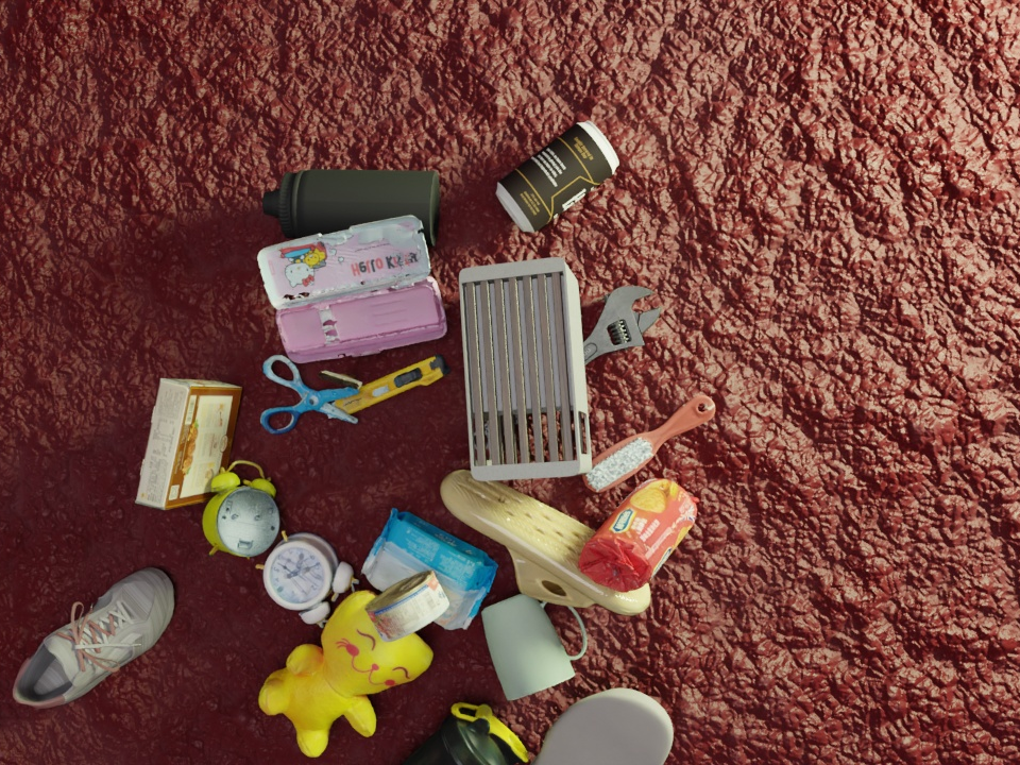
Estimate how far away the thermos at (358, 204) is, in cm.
114.2
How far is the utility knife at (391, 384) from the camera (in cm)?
117.1
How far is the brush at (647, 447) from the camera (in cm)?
111.0
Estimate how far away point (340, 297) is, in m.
1.115
